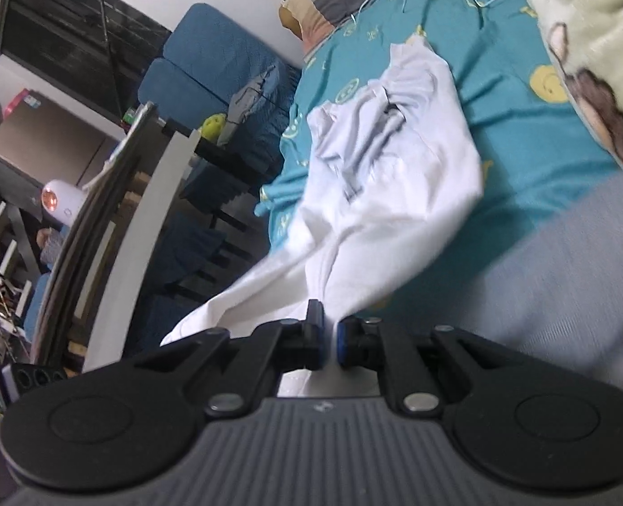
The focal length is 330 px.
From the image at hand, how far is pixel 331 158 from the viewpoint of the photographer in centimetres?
51.0

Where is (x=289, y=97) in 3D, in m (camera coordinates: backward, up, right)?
(-1.226, 0.615, -0.093)

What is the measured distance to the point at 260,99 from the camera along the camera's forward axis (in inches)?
47.28

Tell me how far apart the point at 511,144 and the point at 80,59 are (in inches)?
92.25

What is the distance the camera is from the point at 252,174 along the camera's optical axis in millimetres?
1189

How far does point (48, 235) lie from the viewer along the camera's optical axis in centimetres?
72.3

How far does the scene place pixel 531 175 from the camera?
0.28 m

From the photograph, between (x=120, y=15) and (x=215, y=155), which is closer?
(x=215, y=155)

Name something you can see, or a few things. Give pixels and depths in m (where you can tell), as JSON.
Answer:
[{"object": "blue sofa", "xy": [212, 66], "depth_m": 1.410}, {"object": "dark window", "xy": [67, 47]}]

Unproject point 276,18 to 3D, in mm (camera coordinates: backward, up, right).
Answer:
(-1255, 1072, -172)

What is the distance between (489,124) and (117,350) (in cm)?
86.4

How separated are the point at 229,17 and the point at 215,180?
2.637ft

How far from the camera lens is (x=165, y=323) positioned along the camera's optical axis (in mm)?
1189

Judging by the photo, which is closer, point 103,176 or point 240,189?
point 103,176

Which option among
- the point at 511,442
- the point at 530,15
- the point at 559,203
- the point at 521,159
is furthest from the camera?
the point at 530,15

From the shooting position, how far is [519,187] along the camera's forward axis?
29.1cm

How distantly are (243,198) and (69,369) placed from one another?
146.8 centimetres

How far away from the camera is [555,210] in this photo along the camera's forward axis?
249mm
